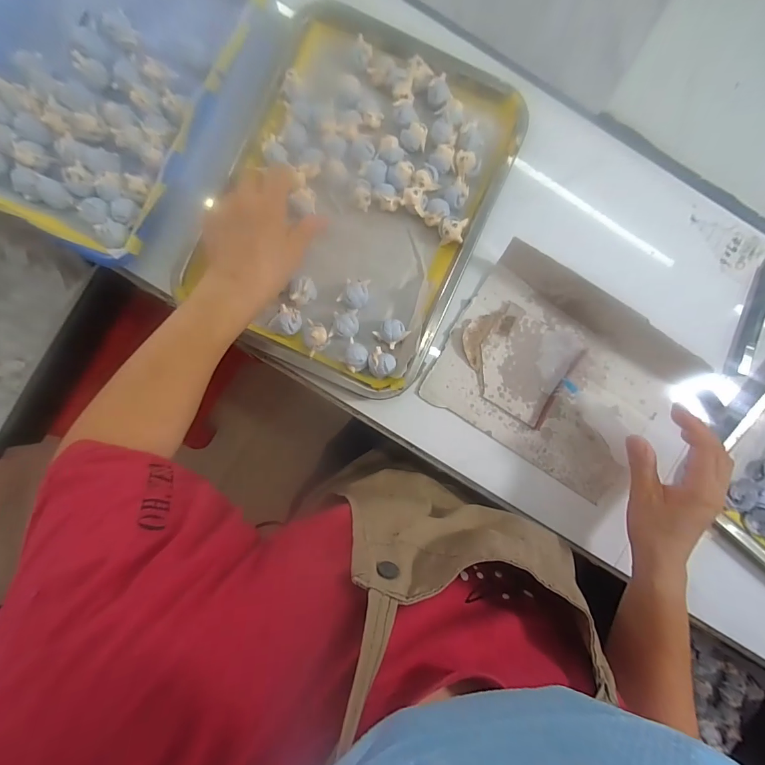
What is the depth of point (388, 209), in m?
0.380
